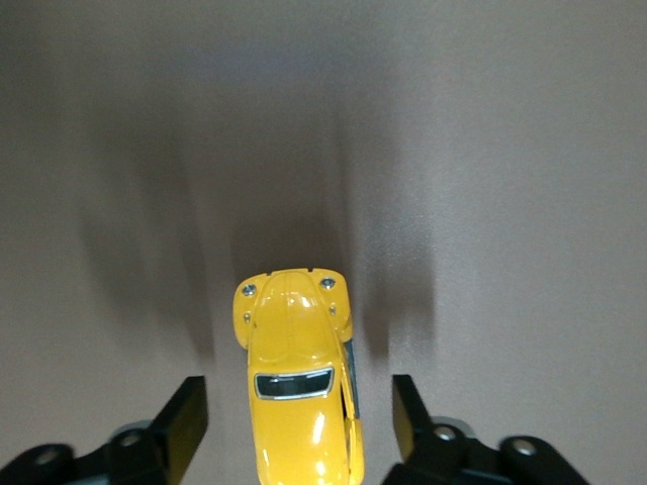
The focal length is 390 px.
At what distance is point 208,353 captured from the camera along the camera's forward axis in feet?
0.569

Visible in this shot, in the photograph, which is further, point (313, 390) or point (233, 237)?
point (233, 237)

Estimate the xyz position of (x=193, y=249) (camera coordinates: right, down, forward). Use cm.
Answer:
(-5.6, 0.2, 16.5)

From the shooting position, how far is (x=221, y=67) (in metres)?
0.152

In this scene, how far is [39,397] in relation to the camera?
0.589 feet

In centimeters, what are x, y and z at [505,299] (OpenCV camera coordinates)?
(7.6, 2.4, 16.5)

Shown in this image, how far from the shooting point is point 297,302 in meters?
0.135

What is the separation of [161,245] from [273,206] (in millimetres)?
51

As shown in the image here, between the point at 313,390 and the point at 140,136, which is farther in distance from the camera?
the point at 140,136

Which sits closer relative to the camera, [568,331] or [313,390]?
[313,390]

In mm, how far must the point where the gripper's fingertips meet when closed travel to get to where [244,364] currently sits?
28

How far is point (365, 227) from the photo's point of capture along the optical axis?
161mm

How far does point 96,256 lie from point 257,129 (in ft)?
0.287

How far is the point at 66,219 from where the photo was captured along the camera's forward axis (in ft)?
0.537

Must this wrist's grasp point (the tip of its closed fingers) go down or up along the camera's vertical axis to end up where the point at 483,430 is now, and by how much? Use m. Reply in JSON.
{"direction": "down", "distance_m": 0.025}

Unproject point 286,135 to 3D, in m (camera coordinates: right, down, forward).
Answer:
(-0.016, -0.043, 0.156)

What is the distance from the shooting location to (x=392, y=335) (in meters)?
0.170

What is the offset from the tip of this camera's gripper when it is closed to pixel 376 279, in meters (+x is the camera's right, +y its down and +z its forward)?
(0.032, -0.045, 0.002)

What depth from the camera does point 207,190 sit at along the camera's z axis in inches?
6.32

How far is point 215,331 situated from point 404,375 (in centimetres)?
8.3

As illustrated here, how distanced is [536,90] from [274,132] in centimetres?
10.3

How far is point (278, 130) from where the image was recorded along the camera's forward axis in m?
0.156

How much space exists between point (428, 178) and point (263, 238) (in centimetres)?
7.2

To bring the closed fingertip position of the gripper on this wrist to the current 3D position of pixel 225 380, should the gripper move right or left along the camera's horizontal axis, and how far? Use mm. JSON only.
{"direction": "left", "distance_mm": 34}

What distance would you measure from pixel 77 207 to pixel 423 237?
14.5 cm
